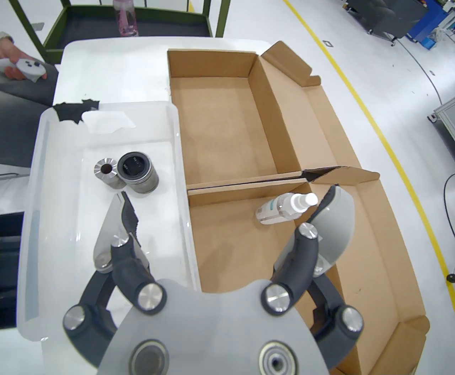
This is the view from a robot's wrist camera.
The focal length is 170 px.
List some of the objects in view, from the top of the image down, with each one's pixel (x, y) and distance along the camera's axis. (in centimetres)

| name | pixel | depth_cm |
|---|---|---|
| pink water bottle | [124, 10] | 57.9 |
| green metal cart | [74, 22] | 68.5 |
| cardboard box | [255, 129] | 40.3 |
| silver metal cylinder | [105, 169] | 27.6 |
| silver metal cylinder | [137, 169] | 28.8 |
| white plastic bin | [67, 206] | 27.4 |
| white spray bottle | [289, 206] | 22.9 |

